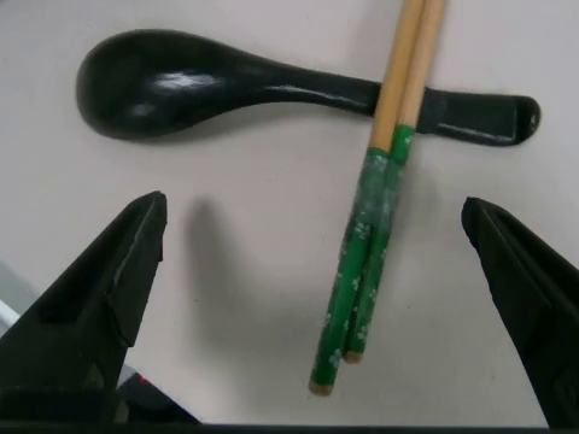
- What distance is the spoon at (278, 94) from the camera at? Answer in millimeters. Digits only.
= 129
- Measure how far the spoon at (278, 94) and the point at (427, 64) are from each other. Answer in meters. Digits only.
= 0.051
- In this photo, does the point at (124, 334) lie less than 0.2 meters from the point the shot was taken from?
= yes
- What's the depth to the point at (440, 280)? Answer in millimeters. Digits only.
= 138
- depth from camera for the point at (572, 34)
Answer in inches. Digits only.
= 5.4
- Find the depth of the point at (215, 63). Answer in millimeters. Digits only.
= 126
